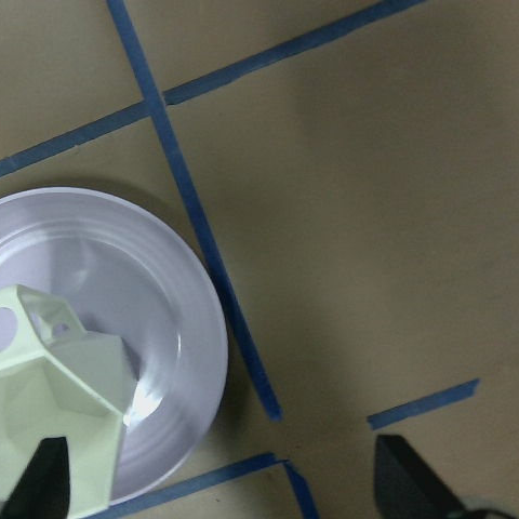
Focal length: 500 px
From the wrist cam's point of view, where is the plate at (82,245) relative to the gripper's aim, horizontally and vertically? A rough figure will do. Left by 8 centimeters, then up by 5 centimeters.
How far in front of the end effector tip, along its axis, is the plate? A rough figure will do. ~17 centimeters.
